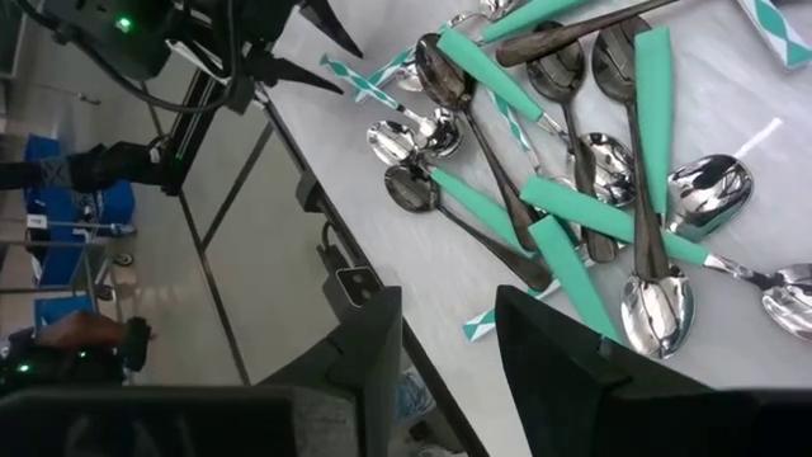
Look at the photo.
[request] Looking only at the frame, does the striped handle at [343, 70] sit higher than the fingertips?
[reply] yes
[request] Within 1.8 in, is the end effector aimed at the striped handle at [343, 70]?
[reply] no
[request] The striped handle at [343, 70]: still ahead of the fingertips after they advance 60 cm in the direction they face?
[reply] no
